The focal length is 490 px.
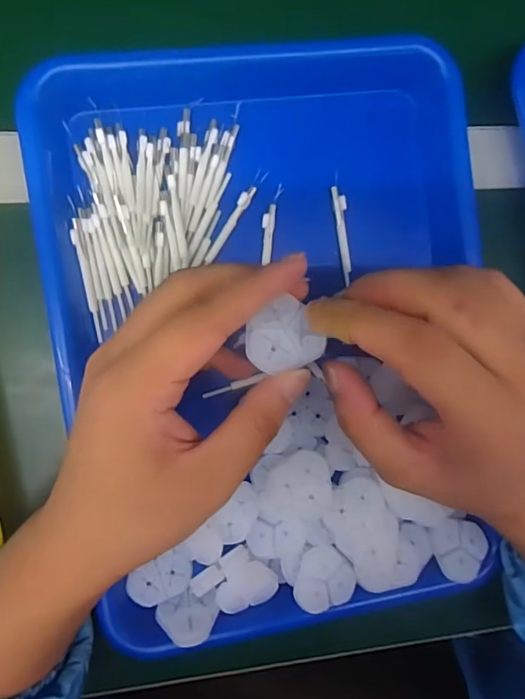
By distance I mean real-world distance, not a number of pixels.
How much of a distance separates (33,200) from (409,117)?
0.220 m

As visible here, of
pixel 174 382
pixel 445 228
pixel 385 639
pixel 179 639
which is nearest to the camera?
pixel 174 382

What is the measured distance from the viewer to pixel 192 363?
0.189 m

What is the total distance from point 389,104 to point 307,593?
29.1 cm

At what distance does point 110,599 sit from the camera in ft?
0.911

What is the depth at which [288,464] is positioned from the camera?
28.1 centimetres

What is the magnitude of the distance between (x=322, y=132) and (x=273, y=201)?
0.054 m

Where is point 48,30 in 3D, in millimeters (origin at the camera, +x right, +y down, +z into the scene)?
(-454, -678, 1039)

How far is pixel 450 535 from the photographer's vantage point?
30.2cm

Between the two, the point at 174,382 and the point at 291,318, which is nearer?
the point at 174,382

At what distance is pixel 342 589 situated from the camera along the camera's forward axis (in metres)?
0.286

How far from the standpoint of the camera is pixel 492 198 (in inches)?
13.41

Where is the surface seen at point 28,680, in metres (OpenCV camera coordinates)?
(-0.110, 0.155, 0.230)

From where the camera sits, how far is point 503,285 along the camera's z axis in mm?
224

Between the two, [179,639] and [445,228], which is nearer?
[179,639]

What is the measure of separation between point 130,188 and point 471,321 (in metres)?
0.194

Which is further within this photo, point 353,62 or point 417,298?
point 353,62

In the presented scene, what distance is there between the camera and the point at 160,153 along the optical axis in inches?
11.08

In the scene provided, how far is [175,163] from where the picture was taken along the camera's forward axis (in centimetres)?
28.3

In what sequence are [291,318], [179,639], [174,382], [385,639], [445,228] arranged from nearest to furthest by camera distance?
[174,382] < [291,318] < [179,639] < [445,228] < [385,639]

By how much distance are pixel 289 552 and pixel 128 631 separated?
100mm

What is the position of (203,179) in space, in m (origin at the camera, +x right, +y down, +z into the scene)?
(-0.034, -0.100, 0.287)

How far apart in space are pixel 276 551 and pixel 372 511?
0.060 meters
